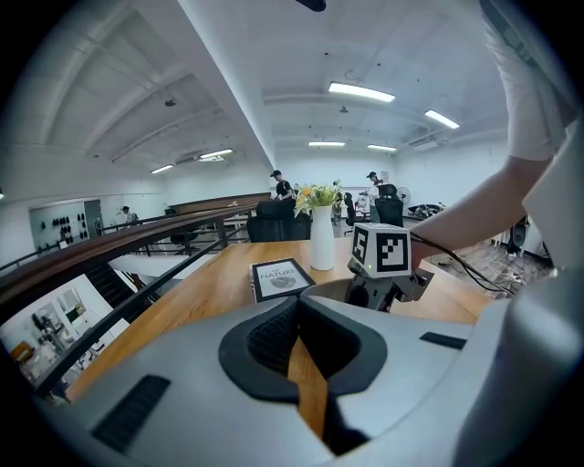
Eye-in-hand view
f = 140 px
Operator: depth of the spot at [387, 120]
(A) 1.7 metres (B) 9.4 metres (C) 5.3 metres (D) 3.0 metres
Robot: D
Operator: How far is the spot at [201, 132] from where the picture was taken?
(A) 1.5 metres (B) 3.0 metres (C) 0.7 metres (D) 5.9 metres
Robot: B
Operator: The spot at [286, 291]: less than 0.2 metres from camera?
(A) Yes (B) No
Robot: B
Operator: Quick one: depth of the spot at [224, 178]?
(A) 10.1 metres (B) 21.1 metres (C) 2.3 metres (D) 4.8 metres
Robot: D
